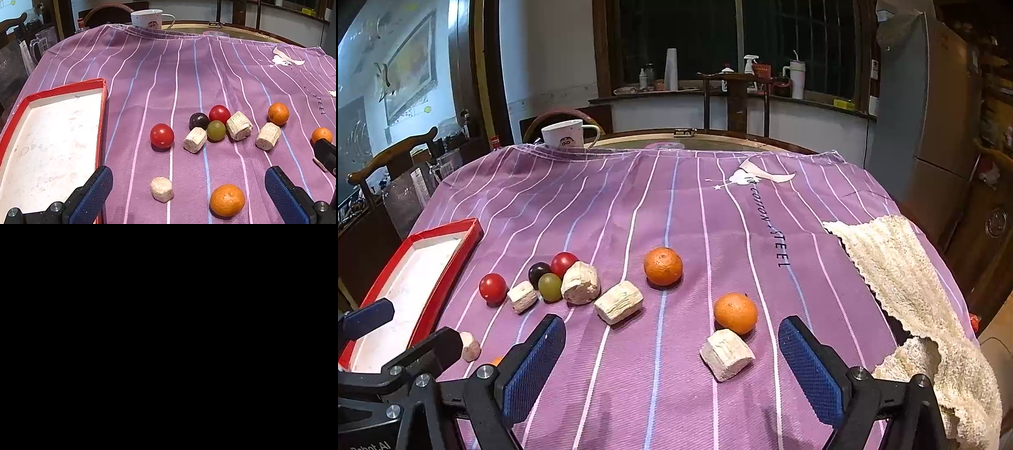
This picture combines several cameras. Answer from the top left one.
* **width of the red tomato at [162, 136] in scene (cm):** 3
* **nearest pick (the empty red-rimmed tray at [43, 96], the green fruit at [216, 130]):** green fruit
* **nearest to cam (the purple striped cloth at [178, 69]|the white mug at [150, 18]):** purple striped cloth
